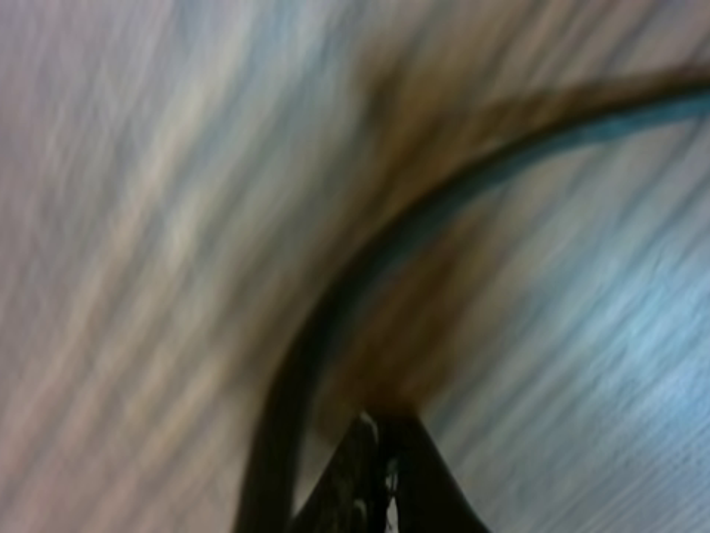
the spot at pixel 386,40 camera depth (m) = 0.069
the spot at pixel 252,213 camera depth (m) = 0.082
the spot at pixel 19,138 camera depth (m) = 0.083
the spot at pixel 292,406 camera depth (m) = 0.095
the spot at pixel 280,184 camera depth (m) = 0.080
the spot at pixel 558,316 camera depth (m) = 0.081
